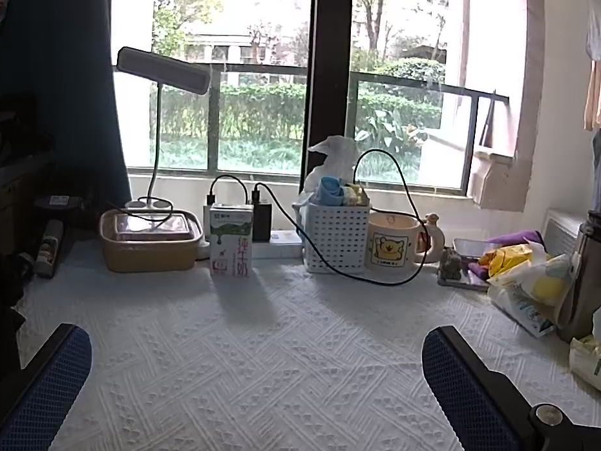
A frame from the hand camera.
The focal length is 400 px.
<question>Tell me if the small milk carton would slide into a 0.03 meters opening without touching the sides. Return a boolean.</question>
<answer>False</answer>
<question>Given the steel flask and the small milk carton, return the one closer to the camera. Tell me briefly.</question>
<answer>the steel flask</answer>
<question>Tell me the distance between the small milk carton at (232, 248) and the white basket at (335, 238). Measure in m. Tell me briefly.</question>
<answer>Straight line: 0.160 meters.</answer>
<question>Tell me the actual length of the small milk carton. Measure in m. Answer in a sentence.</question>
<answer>I'd put the small milk carton at 0.107 meters.</answer>
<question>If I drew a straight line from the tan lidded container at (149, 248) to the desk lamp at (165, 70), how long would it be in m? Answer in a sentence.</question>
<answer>The distance is about 0.271 meters.</answer>
